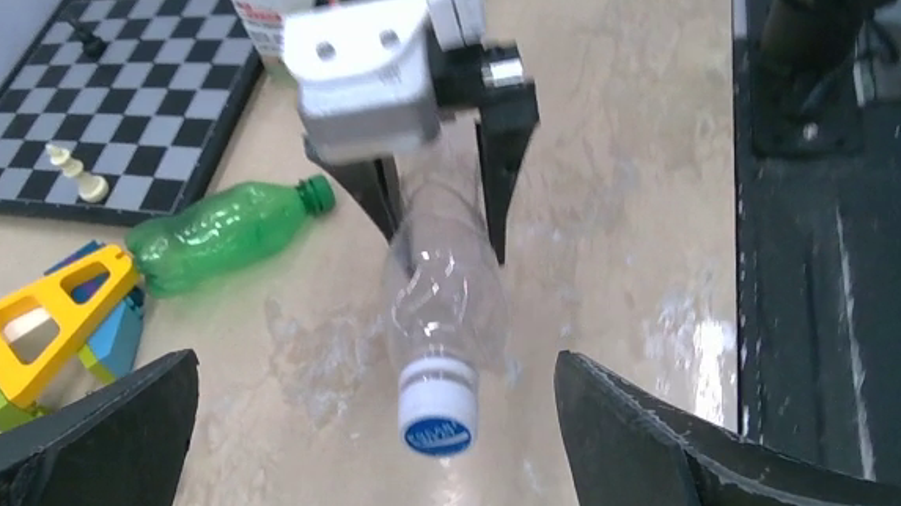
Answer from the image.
Prompt: Imagine wiping the image blank with a sideways stroke beginning at the left border. Does the green bottle at 246,223 vanish ahead of the centre point?
Response: yes

Prompt: Pushing the green bottle at 246,223 from its left side in the image, would it travel toward the edge or the middle of the photo?
Response: the middle

Prompt: Suppose a haze effect is added that grows stronger toward the top of the picture; which of the cap at 437,404 or the green bottle at 246,223 looks hazier?
Response: the green bottle

